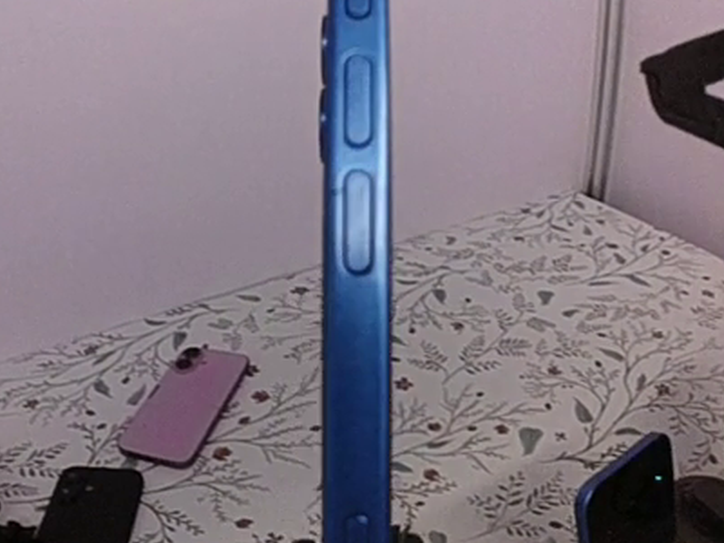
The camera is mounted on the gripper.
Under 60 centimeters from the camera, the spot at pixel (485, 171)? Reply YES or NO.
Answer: NO
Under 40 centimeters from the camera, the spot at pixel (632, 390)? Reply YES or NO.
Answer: NO
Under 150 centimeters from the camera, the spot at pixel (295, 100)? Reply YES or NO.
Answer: YES
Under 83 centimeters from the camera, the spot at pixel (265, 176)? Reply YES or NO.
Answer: YES
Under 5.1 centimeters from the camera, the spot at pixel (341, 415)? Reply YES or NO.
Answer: NO
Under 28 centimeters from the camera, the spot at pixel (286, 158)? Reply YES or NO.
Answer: NO
